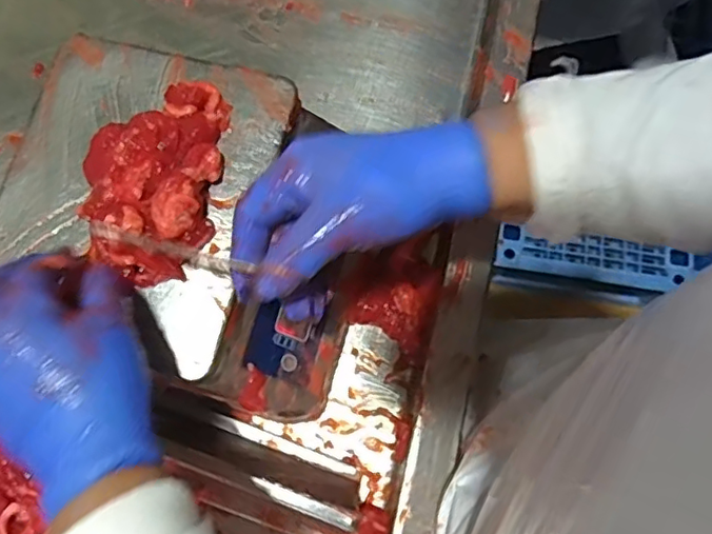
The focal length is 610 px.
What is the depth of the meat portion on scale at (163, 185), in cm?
40.7
